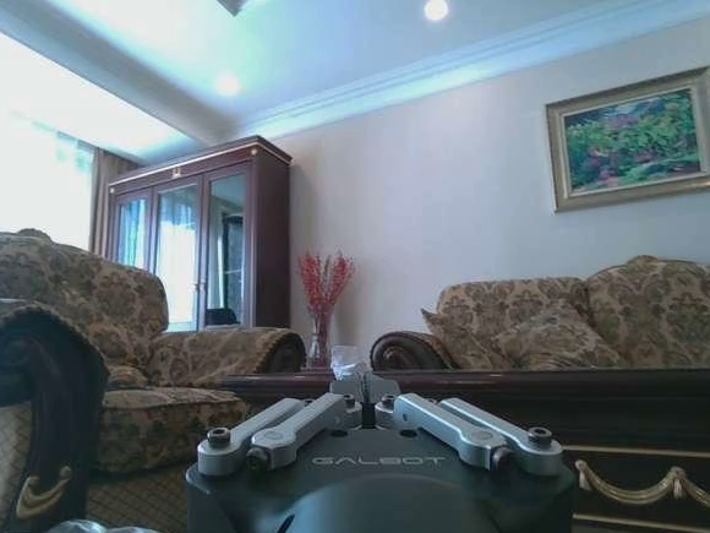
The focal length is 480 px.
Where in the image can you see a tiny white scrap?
[347,359]

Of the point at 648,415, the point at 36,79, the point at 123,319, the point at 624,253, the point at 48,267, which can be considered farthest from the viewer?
the point at 36,79

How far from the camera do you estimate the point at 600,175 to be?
8.780ft

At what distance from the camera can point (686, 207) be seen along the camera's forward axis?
8.133 ft

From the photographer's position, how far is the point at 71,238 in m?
3.642

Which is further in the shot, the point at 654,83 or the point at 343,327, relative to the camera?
the point at 343,327

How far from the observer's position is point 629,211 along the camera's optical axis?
259.0 cm

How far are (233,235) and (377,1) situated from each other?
1.719m

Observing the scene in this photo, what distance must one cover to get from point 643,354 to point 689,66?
1586mm

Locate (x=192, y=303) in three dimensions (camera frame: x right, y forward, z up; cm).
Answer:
(-116.5, 339.1, -26.5)

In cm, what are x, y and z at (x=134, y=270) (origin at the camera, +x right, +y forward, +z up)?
(-93.7, 199.2, -1.6)

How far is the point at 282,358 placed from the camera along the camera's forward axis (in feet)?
5.775

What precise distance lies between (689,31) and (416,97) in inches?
59.66

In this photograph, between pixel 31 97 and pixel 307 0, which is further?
pixel 31 97

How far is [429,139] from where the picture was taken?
10.447 ft

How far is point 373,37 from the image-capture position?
301.2 centimetres

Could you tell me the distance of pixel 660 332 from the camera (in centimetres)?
213.8

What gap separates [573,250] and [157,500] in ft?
7.755
